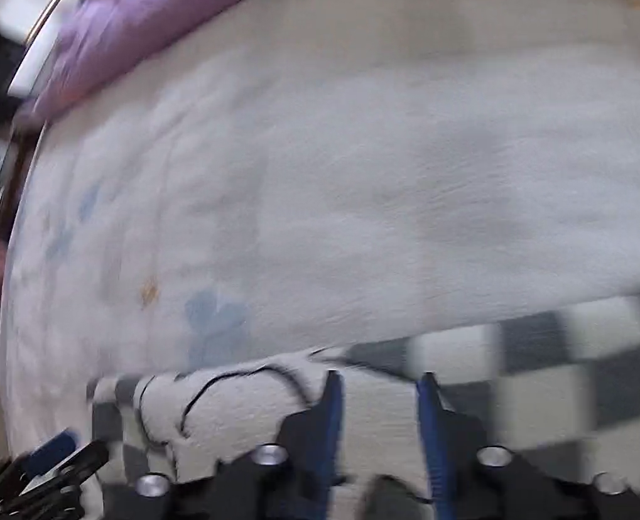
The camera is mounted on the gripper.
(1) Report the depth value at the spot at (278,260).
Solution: approx. 29.0 centimeters
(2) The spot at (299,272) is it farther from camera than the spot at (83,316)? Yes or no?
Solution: no
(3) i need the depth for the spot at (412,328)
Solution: approx. 23.2 centimeters
